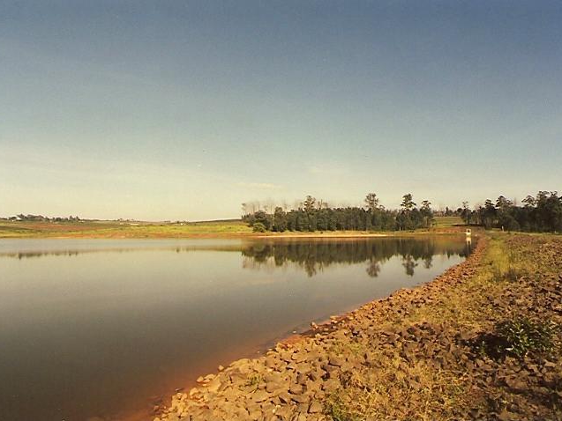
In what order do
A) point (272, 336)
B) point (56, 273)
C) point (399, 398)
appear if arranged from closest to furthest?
point (399, 398), point (272, 336), point (56, 273)

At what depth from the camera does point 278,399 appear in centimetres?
759

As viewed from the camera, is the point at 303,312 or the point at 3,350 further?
the point at 303,312

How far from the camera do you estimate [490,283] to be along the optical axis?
1863cm

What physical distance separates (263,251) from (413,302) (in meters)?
41.7

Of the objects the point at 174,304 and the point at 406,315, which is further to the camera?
the point at 174,304

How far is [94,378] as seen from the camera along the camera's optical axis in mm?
10230

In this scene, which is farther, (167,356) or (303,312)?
(303,312)

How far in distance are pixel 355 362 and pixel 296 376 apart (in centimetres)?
149

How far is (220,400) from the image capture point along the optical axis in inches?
313

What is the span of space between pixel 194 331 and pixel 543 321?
11.8 m

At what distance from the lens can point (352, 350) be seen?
10.2 metres

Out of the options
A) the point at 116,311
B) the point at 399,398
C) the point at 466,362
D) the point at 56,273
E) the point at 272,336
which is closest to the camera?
the point at 399,398

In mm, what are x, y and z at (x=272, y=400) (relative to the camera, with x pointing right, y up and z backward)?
(-188, -4002, -7600)

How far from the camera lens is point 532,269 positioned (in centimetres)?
2123

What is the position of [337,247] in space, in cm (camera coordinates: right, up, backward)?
(1027, -673, -6616)

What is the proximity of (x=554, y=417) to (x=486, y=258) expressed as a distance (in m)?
29.3

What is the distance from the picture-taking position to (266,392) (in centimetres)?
801

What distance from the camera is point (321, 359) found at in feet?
31.1

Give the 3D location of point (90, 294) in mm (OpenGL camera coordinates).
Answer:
(-11649, -5166, -21932)

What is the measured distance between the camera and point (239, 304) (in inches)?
769

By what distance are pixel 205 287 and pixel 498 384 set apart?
19.9 m

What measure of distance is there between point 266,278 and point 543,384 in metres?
23.3
